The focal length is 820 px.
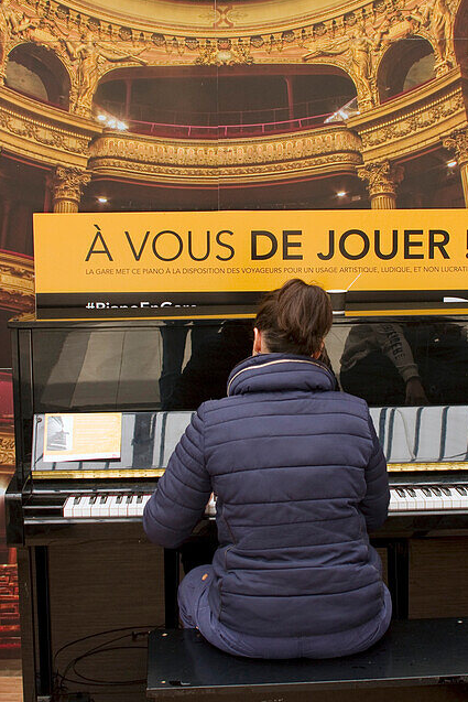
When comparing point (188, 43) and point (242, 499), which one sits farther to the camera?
point (188, 43)

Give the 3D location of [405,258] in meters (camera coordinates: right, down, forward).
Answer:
(0.60, -0.32, 2.83)

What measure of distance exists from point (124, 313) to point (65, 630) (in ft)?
3.49

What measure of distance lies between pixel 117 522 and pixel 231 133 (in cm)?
162

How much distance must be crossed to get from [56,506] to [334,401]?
939 mm

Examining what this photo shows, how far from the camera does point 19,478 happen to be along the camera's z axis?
251cm

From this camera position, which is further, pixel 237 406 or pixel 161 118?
pixel 161 118

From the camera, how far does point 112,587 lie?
2.79 m

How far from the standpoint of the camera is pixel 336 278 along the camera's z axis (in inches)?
113

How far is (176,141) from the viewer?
3.24m

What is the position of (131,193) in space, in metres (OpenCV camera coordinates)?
(-0.40, -0.62, 3.26)

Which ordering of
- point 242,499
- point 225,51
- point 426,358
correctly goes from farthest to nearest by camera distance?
point 225,51 → point 426,358 → point 242,499

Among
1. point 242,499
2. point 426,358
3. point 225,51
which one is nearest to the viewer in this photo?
point 242,499

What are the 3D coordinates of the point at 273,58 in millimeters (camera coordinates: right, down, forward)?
(158, -1159, 3239)

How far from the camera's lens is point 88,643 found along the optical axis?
278 cm

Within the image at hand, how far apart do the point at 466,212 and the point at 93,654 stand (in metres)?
1.95

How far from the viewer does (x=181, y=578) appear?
2732 mm

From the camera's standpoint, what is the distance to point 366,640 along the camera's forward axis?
2008mm

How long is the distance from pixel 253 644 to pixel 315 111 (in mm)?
2087

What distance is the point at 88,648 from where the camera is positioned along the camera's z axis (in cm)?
278

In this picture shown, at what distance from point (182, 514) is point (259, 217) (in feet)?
3.94

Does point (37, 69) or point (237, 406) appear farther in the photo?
point (37, 69)

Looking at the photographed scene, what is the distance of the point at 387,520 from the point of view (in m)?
2.39
